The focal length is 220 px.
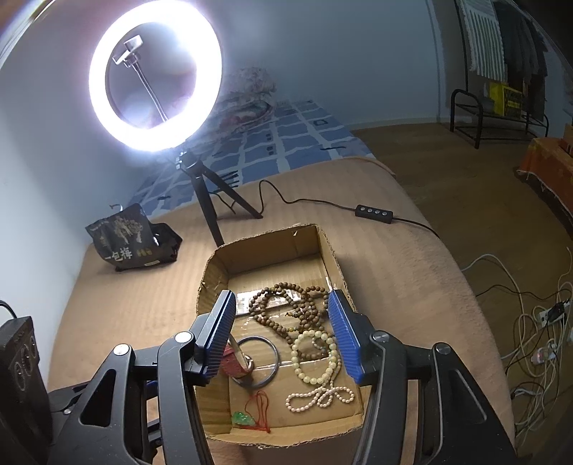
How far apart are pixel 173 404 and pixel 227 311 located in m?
0.06

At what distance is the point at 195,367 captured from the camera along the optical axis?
0.07 meters

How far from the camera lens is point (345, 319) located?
9.2cm

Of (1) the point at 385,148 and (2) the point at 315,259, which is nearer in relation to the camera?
(2) the point at 315,259

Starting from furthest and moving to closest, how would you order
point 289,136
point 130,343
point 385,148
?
point 385,148, point 289,136, point 130,343

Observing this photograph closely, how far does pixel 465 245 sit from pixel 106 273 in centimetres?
118.7

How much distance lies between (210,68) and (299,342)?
0.36m

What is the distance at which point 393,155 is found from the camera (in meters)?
1.14

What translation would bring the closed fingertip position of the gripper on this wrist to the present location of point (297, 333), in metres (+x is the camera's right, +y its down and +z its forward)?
(0.018, 0.084, 0.132)

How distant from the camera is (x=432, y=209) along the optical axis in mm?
777

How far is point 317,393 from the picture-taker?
0.20 metres

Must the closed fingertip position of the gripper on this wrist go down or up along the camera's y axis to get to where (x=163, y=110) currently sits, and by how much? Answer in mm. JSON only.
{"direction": "up", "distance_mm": 233}

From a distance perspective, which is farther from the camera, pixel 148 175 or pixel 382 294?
pixel 148 175

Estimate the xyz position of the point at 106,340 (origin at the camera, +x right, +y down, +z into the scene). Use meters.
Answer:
(-0.366, 0.215, 0.314)

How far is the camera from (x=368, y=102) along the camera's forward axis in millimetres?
1342

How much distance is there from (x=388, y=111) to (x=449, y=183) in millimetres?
901

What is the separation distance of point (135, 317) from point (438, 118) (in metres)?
2.30

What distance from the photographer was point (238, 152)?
0.82 metres

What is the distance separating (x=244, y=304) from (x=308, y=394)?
0.518 ft

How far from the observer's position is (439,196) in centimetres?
81.6

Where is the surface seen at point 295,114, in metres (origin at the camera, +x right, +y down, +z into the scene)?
(0.074, -0.656, 1.044)

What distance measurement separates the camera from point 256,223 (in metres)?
0.45

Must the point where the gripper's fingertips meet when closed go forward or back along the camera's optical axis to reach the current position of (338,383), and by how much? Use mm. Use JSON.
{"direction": "forward", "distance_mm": 71}

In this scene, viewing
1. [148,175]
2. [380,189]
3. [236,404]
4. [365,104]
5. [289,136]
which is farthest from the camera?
[365,104]

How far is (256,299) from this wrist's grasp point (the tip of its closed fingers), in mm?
181

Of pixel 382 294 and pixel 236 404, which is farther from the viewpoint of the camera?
pixel 382 294

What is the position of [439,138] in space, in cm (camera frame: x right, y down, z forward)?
(114.8, -72.5, 118.1)
